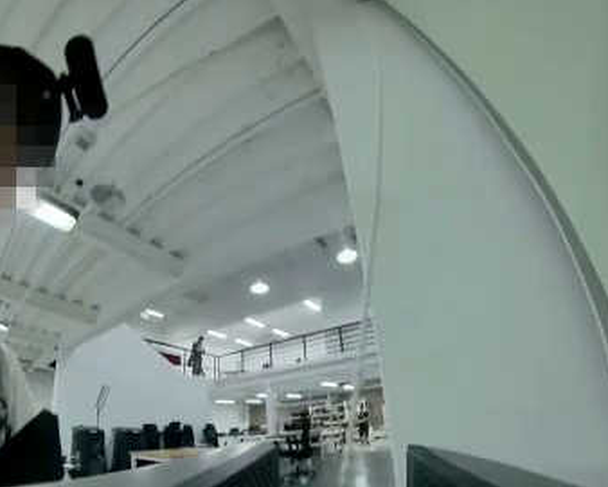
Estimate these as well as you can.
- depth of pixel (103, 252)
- About 222 centimetres
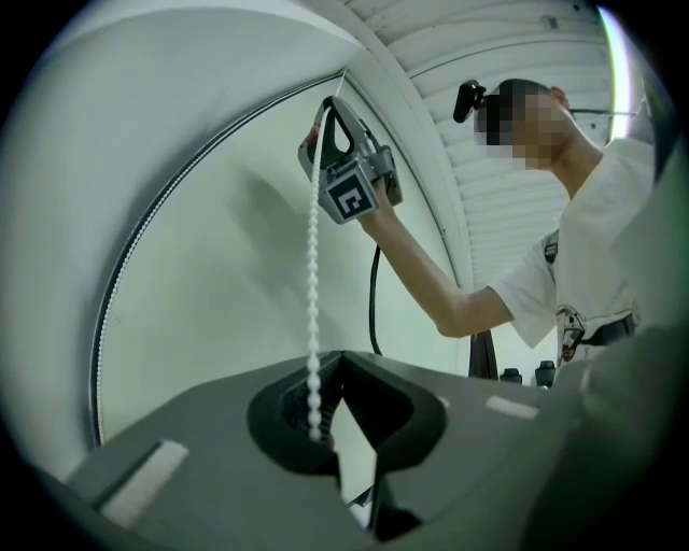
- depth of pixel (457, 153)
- About 104 centimetres
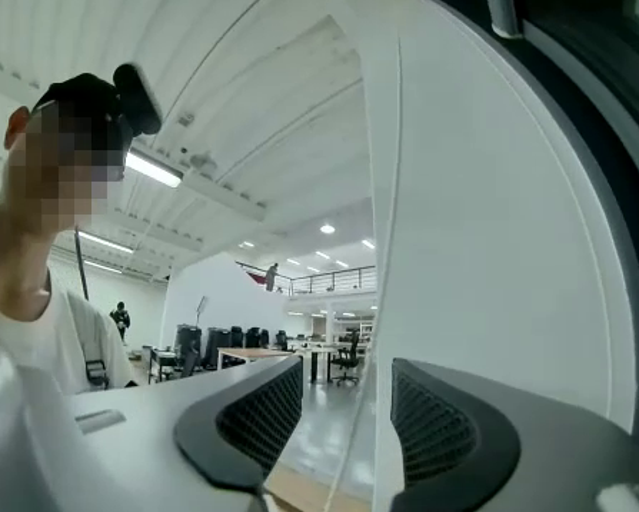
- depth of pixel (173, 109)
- About 127 centimetres
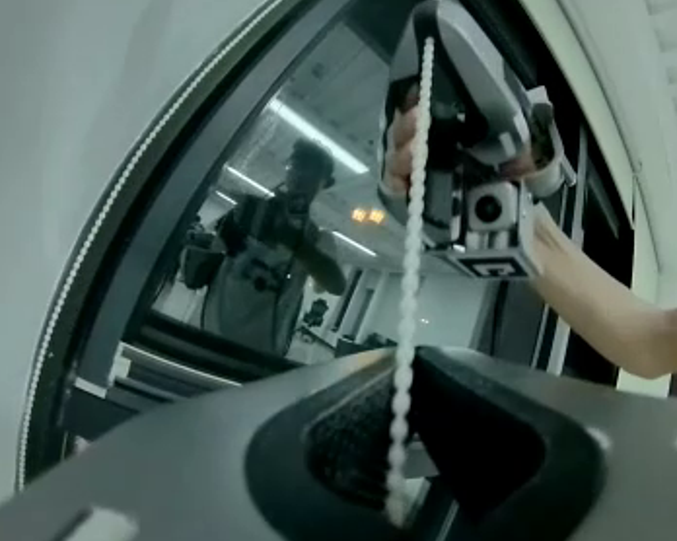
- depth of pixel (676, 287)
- About 164 centimetres
